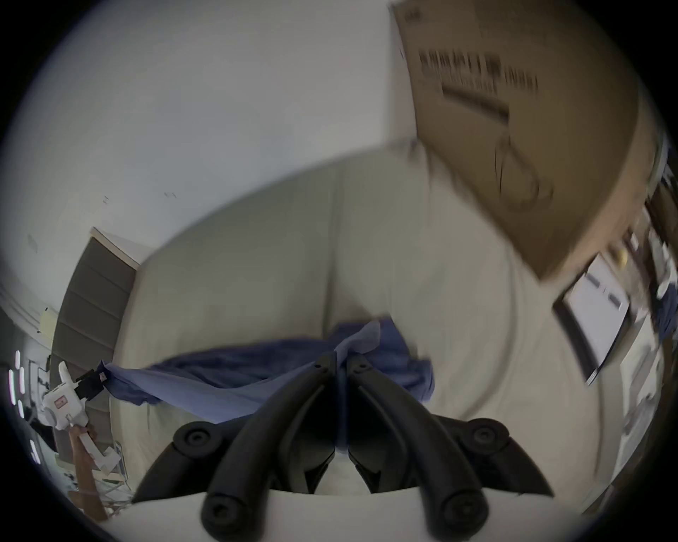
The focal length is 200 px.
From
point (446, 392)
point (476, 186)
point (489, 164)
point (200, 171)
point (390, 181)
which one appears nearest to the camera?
point (446, 392)

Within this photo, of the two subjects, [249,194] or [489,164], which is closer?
[489,164]

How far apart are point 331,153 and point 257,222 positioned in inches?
12.36

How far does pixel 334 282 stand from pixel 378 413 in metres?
0.261

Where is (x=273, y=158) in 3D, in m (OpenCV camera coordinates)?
(-0.202, -0.347, 0.535)

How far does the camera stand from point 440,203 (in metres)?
0.346

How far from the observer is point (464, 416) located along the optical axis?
0.550 feet

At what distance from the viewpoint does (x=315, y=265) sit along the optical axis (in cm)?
34.7

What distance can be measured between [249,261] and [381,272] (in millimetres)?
278

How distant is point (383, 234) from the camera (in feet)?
1.123

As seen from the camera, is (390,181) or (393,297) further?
(390,181)

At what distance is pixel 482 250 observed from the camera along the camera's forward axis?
27.2 centimetres

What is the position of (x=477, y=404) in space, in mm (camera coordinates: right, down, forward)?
(169, 162, 170)

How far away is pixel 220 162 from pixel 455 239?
2.175 ft

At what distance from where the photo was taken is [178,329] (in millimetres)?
374

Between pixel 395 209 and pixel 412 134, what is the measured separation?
370mm

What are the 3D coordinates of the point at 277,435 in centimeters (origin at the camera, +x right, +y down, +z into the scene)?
(-1.9, 5.0, 4.6)

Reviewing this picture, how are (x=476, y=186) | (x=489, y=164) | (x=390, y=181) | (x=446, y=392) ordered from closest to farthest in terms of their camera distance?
(x=446, y=392), (x=489, y=164), (x=476, y=186), (x=390, y=181)

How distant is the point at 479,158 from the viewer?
0.270 m

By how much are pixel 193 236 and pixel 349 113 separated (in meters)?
0.637

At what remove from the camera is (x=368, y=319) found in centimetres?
27.1

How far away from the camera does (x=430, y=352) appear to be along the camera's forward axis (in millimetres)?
224

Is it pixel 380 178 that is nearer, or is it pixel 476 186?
pixel 476 186
